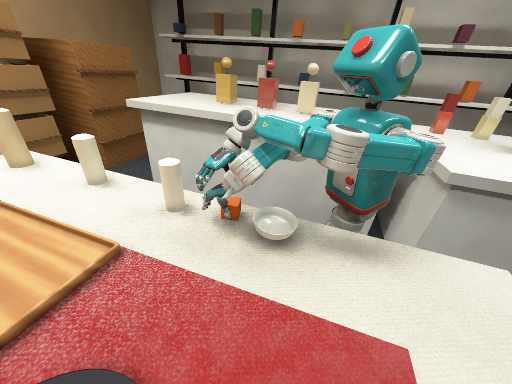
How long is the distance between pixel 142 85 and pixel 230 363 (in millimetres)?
4305

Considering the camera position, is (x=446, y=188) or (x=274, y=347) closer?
(x=274, y=347)

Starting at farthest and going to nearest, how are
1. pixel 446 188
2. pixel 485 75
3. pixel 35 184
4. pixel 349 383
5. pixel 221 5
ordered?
pixel 221 5 → pixel 485 75 → pixel 446 188 → pixel 35 184 → pixel 349 383

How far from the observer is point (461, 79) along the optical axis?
8.573 feet

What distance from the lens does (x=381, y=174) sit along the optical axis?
0.60 m

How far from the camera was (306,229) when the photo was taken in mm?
580

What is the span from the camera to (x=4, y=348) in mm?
299

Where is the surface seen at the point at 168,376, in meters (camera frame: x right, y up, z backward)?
(-0.118, -0.248, -0.284)

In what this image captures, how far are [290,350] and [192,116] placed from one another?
1.75 metres

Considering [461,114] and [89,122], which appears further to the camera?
[461,114]

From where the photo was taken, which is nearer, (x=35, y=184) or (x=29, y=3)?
(x=35, y=184)

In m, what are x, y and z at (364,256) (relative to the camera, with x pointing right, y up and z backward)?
(0.260, -0.155, -0.507)

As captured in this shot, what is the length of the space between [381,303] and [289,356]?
212mm

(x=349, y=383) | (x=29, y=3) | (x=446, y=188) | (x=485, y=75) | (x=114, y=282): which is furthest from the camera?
(x=485, y=75)

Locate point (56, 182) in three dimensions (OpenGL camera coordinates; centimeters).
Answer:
(-66.3, 3.2, -70.2)

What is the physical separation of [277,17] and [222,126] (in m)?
2.33

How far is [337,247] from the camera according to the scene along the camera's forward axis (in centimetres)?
52.7

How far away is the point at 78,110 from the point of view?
2214mm

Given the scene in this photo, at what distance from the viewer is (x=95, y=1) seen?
2668 millimetres

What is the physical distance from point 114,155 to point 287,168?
83.24 inches

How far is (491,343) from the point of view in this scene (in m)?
0.35

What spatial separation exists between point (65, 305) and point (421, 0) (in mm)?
3861

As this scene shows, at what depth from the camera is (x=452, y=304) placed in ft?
1.35
